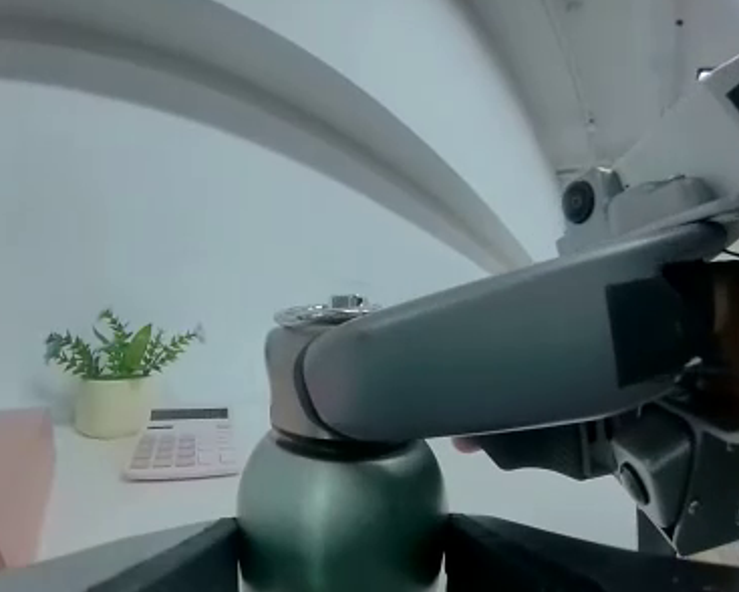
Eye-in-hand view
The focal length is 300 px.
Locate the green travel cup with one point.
[341, 546]
